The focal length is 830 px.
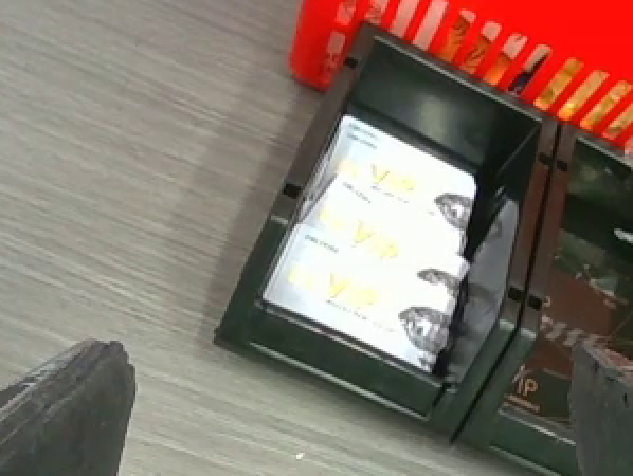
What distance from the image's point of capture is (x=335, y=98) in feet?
1.303

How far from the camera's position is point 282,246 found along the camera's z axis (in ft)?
1.267

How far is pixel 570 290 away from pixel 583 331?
25mm

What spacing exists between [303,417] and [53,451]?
29.1cm

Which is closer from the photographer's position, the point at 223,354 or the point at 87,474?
the point at 87,474

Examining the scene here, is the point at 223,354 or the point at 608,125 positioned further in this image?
the point at 608,125

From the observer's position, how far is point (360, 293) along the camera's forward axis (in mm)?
408

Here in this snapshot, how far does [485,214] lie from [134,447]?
21.8 cm

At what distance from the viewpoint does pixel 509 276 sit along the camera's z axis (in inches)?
14.77

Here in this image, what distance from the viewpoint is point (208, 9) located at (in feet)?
1.679

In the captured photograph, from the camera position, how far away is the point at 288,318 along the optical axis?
369mm

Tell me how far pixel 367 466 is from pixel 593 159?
0.203 m

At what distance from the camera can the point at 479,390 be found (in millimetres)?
373

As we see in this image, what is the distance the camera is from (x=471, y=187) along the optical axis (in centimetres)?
47.4

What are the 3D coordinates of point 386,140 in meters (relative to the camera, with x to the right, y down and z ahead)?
(0.040, -0.055, 0.471)

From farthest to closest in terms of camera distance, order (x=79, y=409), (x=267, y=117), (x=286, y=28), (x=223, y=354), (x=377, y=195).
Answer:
1. (x=286, y=28)
2. (x=267, y=117)
3. (x=377, y=195)
4. (x=223, y=354)
5. (x=79, y=409)

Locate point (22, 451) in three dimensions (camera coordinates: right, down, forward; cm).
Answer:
(-3.5, 2.6, 10.2)

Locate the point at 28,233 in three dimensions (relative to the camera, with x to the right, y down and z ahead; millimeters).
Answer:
(-137, -2, 404)

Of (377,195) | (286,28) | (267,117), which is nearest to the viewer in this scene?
(377,195)

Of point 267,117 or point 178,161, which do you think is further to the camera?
point 267,117

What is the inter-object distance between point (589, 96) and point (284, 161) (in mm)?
170

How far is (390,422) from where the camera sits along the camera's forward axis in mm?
408

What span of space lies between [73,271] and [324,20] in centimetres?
18.3
